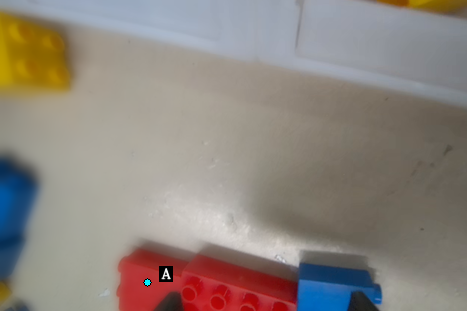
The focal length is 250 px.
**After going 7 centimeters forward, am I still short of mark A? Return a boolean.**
False

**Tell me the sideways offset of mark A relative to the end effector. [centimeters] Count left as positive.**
6.7

